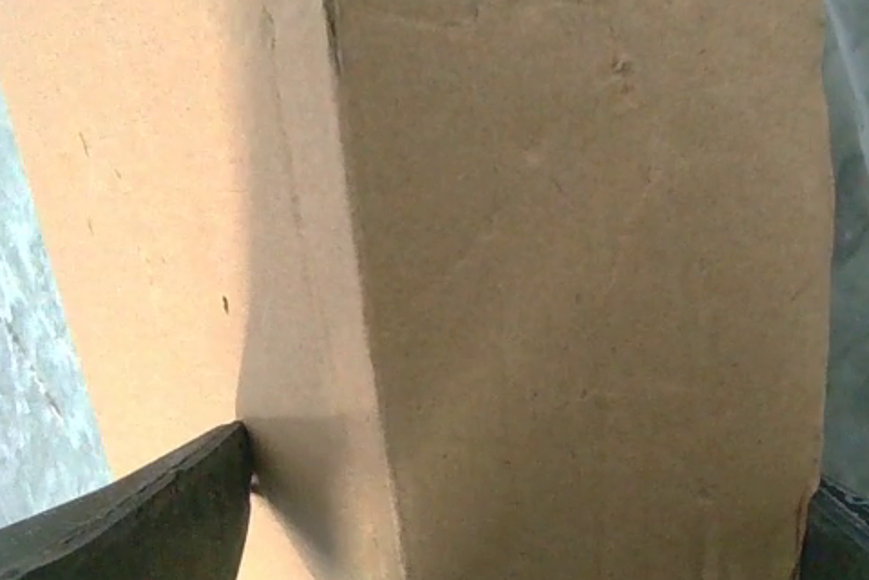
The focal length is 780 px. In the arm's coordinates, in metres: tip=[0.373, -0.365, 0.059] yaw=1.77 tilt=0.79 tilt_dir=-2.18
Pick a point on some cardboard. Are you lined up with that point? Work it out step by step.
Cardboard: at (424, 145)
Spot straight below the gripper: (500, 446)
Offset right in the image ≈ 0.021 m, after correcting for the viewing angle (in raw pixels, the point is left of the landing spot)
Offset up in the image ≈ 0.059 m
Image right, in the arm's axes = (cos(yaw), sin(yaw)) = (cos(1.77), sin(1.77)) = (-0.198, 0.980)
Image up, in the arm's axes = (-sin(yaw), cos(yaw)) = (-0.980, -0.198)
Move = offset right × image right + offset up × image up = 0.021 × (-0.198, 0.980) + 0.059 × (-0.980, -0.198) = (-0.062, 0.009) m
Goal = tip + move = (0.373, -0.365) + (-0.062, 0.009) = (0.311, -0.356) m
Length of the move = √((-0.062)² + 0.009²) = 0.063 m
Lined up (within 0.02 m)? 0.063 ≥ 0.02, so no
